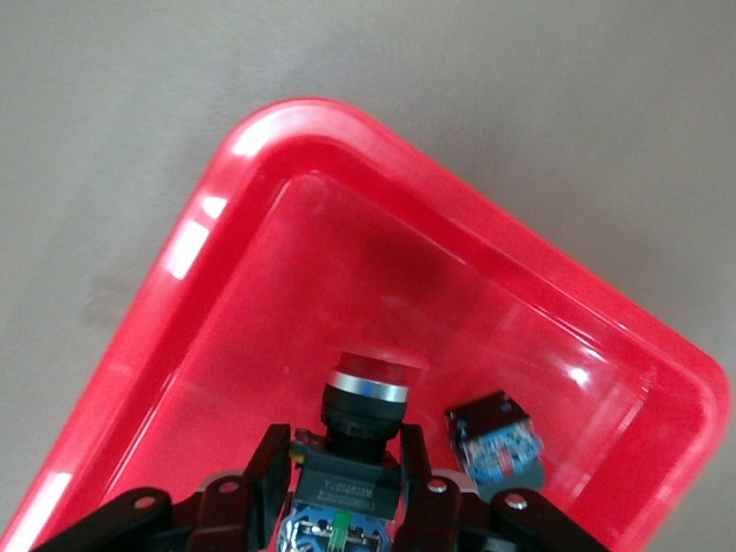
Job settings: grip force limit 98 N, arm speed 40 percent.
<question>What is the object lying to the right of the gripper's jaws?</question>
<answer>It is a small electrical part with a black top and a see-through section showing blue pieces inside.</answer>
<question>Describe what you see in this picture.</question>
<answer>A black gripper is over a red plastic tray on a grey surface, with a red-topped push button switch between its jaws and another small electrical part lying in the tray.</answer>
<question>Say how much deeper point column 707, row 513 sits than the red tray at column 230, row 230.</question>
<answer>10.1 cm</answer>
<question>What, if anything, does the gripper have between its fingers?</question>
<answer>It has a push button switch with a red top, a silver ring and a black body.</answer>
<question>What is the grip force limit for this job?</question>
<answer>98 N</answer>
<question>Range to the red button at column 366, row 397?</question>
<answer>14.5 cm</answer>
